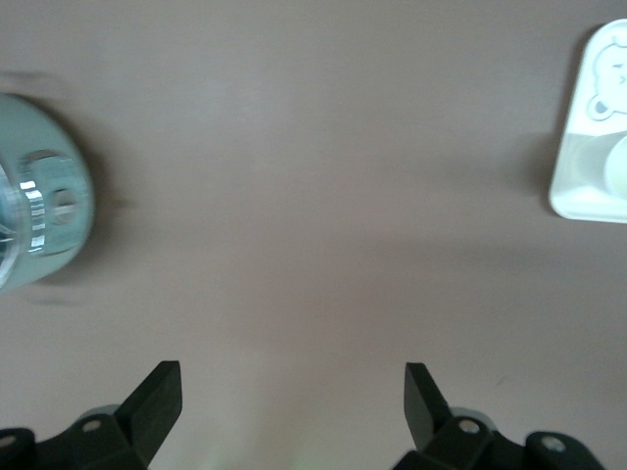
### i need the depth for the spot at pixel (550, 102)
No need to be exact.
44 centimetres or so.

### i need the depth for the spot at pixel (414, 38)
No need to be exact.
44 centimetres or so.

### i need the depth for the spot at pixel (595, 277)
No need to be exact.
50 centimetres or so.

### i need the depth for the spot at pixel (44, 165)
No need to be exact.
42 centimetres or so.

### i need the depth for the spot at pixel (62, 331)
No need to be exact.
58 centimetres or so.

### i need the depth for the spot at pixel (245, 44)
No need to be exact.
45 centimetres or so.

